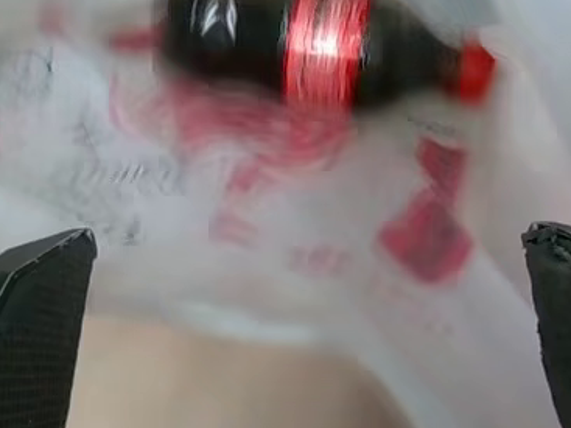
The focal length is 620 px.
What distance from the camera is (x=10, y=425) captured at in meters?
0.069

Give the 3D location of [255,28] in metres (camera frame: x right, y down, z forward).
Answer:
(-0.011, -0.068, 0.224)

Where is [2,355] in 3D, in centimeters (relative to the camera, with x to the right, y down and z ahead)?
(-3.2, 1.6, 6.8)

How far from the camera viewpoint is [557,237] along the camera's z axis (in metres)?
0.097

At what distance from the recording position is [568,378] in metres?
0.088

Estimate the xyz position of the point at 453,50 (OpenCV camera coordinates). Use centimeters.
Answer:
(6.4, -6.2, 23.4)

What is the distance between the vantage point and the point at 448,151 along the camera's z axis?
238mm

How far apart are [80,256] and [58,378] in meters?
0.020

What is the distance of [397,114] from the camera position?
235 mm

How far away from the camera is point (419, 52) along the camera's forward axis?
23.0 centimetres

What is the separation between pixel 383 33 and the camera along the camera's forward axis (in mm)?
226

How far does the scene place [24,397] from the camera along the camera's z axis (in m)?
0.073

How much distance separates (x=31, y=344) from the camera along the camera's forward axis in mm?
76
